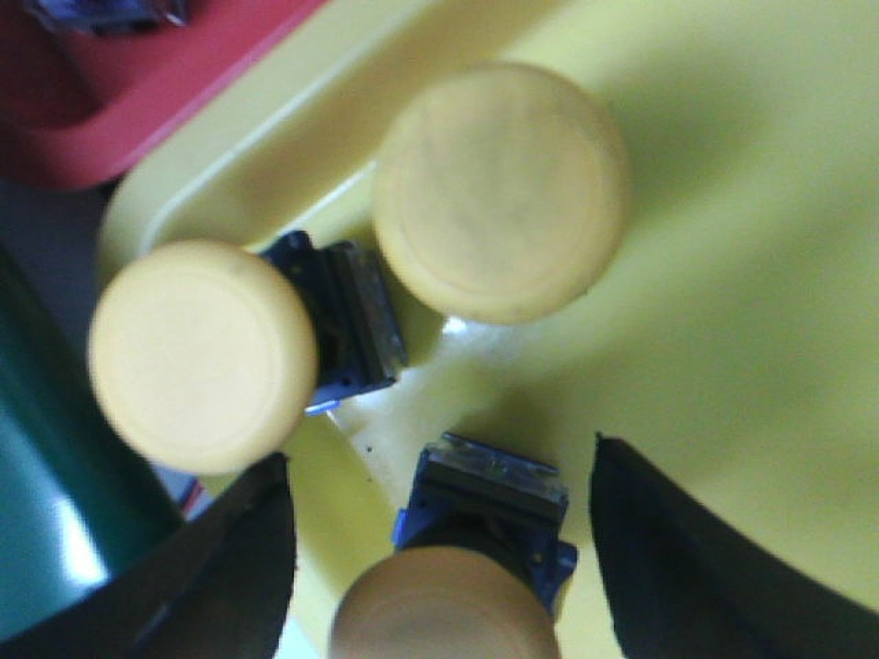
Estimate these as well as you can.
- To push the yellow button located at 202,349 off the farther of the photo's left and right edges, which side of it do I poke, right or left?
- Left.
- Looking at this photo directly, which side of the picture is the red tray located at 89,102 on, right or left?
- Left.
